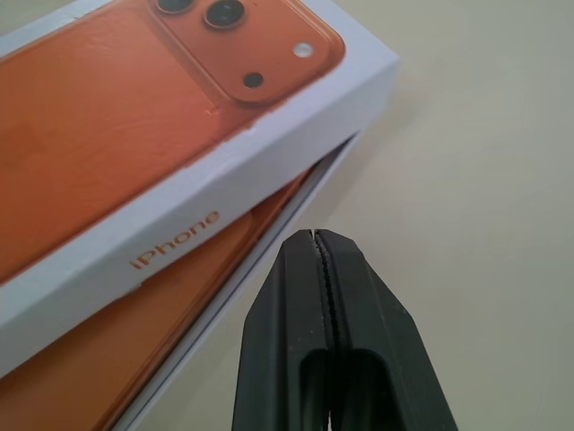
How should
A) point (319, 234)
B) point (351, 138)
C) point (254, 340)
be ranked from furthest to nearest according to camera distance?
1. point (351, 138)
2. point (319, 234)
3. point (254, 340)

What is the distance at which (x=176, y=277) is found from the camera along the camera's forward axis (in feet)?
0.358

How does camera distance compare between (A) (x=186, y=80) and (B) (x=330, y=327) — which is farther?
(A) (x=186, y=80)

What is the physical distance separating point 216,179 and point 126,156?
0.086ft

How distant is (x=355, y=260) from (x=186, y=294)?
5.7cm

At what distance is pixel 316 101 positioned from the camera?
0.100 meters

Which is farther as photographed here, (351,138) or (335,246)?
(351,138)

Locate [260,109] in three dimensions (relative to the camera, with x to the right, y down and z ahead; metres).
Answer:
(-0.006, -0.030, 0.101)

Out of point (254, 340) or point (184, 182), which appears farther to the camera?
point (184, 182)

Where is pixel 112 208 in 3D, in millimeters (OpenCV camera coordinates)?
(-44, -2, 92)

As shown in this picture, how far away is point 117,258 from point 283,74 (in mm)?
70

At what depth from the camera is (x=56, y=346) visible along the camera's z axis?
10.2 centimetres

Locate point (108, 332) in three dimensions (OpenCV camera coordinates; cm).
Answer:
(-5.1, 3.5, 10.3)

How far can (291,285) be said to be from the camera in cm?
6.8

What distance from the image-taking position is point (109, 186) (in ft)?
0.309

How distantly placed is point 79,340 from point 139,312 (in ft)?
0.060

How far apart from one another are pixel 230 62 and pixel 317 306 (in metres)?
0.079

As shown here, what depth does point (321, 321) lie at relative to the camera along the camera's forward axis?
61 millimetres

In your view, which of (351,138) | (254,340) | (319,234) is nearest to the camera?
(254,340)

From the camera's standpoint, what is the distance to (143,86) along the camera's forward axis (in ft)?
0.349

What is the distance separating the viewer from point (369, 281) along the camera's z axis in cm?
7.0

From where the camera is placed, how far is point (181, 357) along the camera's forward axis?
107mm

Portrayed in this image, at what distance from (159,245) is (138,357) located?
34mm
